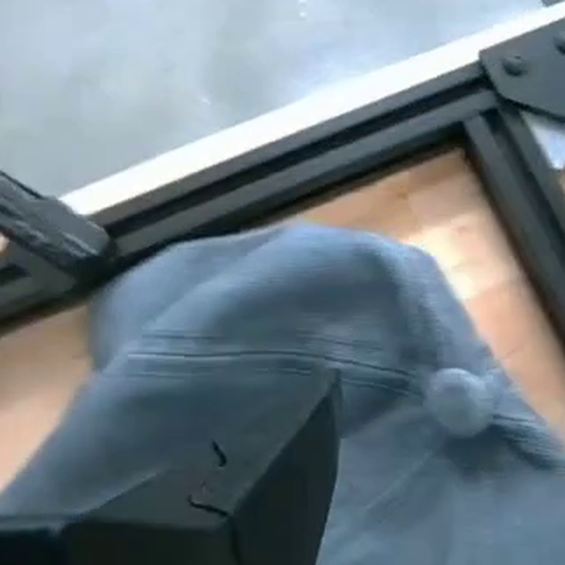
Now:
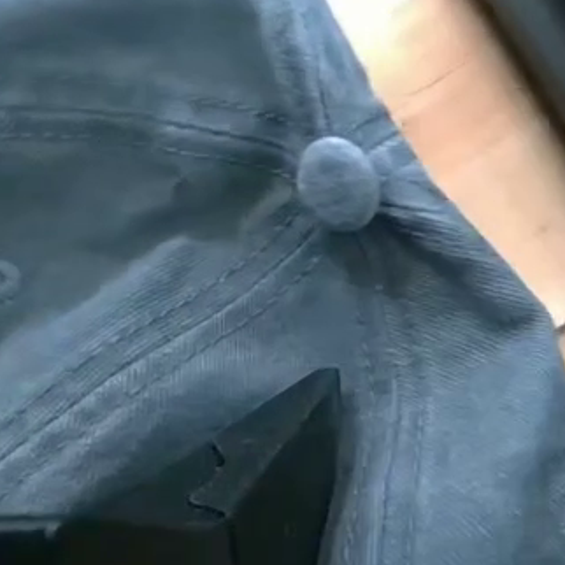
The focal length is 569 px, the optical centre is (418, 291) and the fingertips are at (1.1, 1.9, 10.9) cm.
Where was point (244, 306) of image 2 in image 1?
[385, 501]
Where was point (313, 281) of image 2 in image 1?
[438, 479]
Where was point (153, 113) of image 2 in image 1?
[328, 354]
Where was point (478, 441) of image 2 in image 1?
out of view
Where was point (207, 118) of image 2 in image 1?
[364, 357]
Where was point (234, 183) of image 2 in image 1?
[378, 403]
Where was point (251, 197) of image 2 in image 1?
[389, 413]
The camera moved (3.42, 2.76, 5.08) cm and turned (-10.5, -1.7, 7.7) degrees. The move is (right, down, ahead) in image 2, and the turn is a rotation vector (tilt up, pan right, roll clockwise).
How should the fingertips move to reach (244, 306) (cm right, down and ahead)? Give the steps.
In image 1: (385, 501)
Lens distortion: small
Corrected for the turn = (385, 501) rotated by (10.5, 1.7, -7.7) degrees = (423, 390)
Parallax in x = 423 − 244 = 179 px
Pixels from centre = 423 − 418 = 5 px
Depth = (focal length × move right − pixels from centre × move ahead) / parallax = (569 × 3.42 − 5 × 5.08) / 179 = (1945.98 − 25.4) / 179 = 1920.58 / 179 = 10.7 cm
Right of the camera = (x − centre x) × depth / focal length = (244 − 418) × 10.7 / 569 = -3.3 cm
Down from the camera = (y − centre y) × depth / focal length = (306 − 291) × 10.7 / 569 = 0.3 cm
Offset = (right, down, depth) − fingertips = (-3.3, 0.3, 10.7) − (1.1, 1.9, 10.9) = (-4.4, -1.6, -0.2) cm
Between the fingers? maybe
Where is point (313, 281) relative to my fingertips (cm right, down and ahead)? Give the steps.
In image 1: (438, 479)
Lens distortion: small
Corrected for the turn = (438, 479) rotated by (10.5, 1.7, -7.7) degrees = (471, 364)
Parallax in x = 471 − 313 = 158 px
Pixels from centre = 471 − 418 = 53 px
Depth = (focal length × move right − pixels from centre × move ahead) / parallax = (569 × 3.42 − 53 × 5.08) / 158 = (1945.98 − 269.24) / 158 = 1676.74 / 158 = 10.6 cm
Right of the camera = (x − centre x) × depth / focal length = (313 − 418) × 10.6 / 569 = -2.0 cm
Down from the camera = (y − centre y) × depth / focal length = (281 − 291) × 10.6 / 569 = -0.2 cm
Offset = (right, down, depth) − fingertips = (-2.0, -0.2, 10.6) − (1.1, 1.9, 10.9) = (-3.1, -2.1, -0.3) cm
Between the fingers? no
